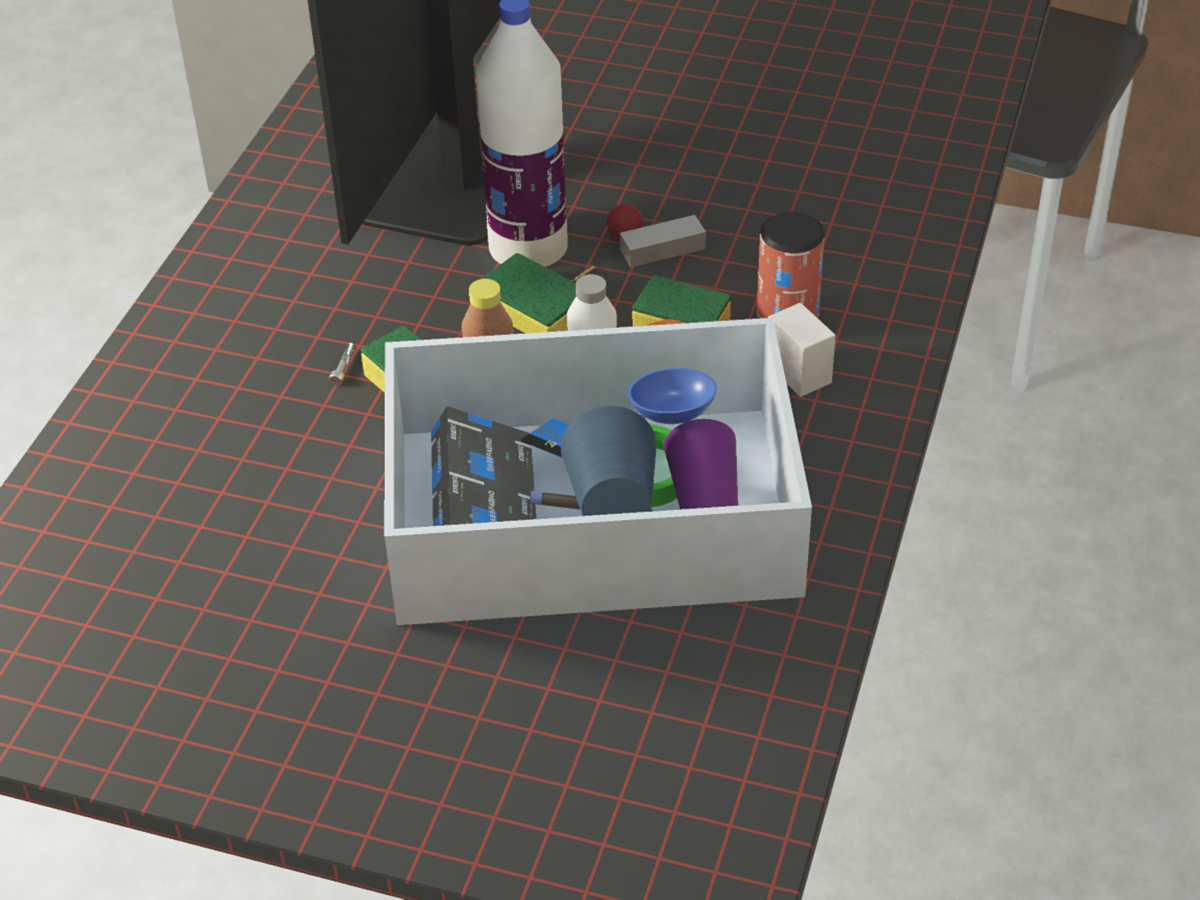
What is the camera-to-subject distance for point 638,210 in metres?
2.27

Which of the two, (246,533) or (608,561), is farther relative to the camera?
(246,533)

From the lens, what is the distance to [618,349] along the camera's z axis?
200.4 centimetres

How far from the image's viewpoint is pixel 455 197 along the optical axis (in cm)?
233.1

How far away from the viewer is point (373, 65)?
2.07 meters

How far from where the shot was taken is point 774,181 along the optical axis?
2357 mm

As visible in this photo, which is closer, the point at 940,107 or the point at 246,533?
the point at 246,533

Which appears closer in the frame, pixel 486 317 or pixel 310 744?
pixel 310 744

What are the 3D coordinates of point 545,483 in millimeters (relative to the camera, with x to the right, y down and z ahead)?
(-54, 33, 2008)

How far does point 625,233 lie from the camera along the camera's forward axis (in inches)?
88.76

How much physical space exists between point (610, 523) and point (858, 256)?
0.59m

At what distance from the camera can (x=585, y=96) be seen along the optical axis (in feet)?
8.16

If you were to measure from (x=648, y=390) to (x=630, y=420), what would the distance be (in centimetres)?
7.4

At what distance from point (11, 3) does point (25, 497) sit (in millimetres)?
2535

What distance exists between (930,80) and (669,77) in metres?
0.32

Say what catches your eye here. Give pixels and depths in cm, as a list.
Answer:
- monitor (392, 105): 214.6 cm
- cup (610, 461): 186.0 cm

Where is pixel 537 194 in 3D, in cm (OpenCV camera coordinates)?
(-6.7, -27.4, 218.2)

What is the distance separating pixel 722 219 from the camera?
7.572 feet
